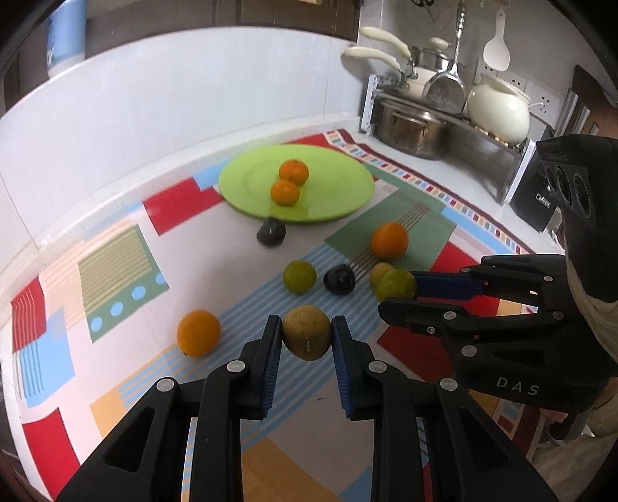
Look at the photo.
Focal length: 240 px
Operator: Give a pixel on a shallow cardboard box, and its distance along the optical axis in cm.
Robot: Not in view
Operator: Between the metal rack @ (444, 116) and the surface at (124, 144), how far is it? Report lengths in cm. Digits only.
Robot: 56.1
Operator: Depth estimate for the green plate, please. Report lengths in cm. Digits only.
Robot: 29.7
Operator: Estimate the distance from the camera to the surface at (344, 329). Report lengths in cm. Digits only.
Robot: 10.8
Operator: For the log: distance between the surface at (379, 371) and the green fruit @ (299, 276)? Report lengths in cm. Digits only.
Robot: 12.7
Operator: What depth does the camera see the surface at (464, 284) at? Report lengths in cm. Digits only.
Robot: 13.1
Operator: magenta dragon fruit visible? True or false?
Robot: False
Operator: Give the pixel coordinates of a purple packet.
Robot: Not found
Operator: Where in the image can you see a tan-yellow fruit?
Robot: (307, 337)
